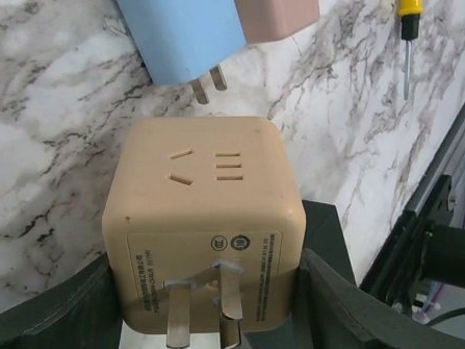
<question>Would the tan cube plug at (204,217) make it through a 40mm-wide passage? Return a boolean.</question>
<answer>false</answer>
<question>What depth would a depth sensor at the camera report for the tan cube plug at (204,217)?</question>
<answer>107mm</answer>
